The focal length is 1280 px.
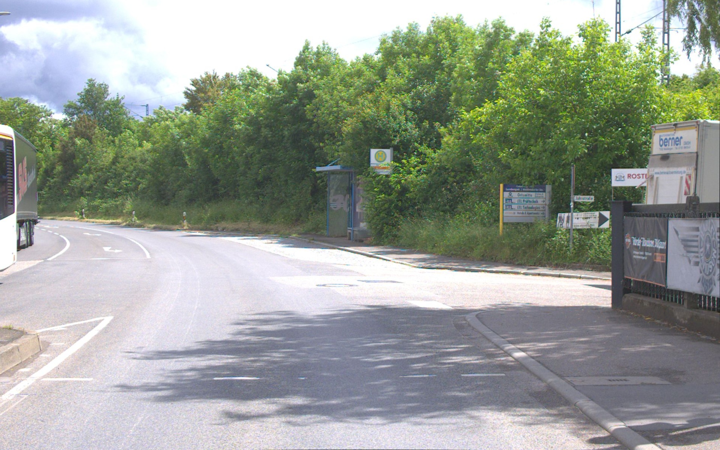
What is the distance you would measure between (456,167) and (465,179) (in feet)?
2.97

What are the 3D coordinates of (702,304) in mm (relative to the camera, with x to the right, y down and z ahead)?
(3790, 919, 14141)

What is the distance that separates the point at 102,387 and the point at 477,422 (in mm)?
3350

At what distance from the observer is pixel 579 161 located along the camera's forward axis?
114 feet

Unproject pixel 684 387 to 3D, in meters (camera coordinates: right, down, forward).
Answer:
(2.57, 1.31, 10.12)

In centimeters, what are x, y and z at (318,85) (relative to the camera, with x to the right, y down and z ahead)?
(-187, -636, 6088)

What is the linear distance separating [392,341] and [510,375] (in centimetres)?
282

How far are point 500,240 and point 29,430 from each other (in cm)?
2801

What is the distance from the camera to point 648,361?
11628mm

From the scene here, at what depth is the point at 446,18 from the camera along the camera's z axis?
51.7 m

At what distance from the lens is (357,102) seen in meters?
54.6

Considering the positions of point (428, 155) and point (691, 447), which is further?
point (428, 155)

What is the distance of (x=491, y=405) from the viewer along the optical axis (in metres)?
9.47

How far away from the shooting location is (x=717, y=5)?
19274 millimetres

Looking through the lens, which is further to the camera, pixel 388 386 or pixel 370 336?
pixel 370 336

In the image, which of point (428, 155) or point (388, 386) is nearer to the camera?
point (388, 386)

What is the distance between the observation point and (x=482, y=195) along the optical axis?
42751 millimetres

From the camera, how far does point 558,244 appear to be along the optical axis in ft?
111

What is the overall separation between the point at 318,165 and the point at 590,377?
168 ft

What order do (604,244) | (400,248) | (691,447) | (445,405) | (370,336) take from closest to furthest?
(691,447) → (445,405) → (370,336) → (604,244) → (400,248)

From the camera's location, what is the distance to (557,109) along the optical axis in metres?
38.2

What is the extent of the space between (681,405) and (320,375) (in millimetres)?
3349

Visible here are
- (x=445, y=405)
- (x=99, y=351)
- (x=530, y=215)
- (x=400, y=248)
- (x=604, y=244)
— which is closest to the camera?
(x=445, y=405)
